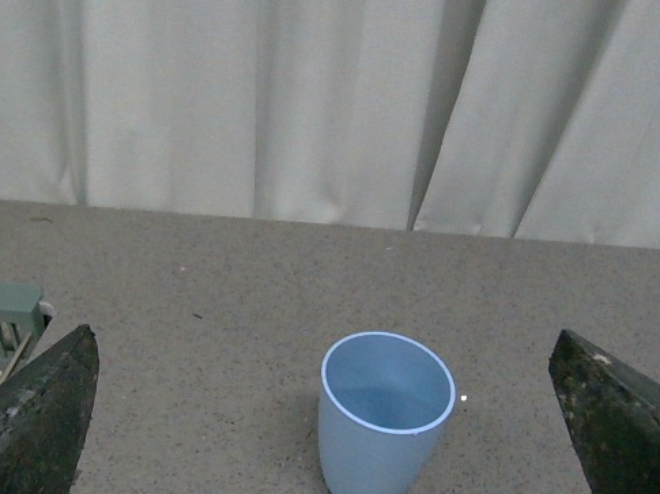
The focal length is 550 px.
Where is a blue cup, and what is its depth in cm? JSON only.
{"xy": [387, 400], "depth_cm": 37.7}
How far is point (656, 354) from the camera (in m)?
0.516
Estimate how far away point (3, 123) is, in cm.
61.3
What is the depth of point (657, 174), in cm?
61.6
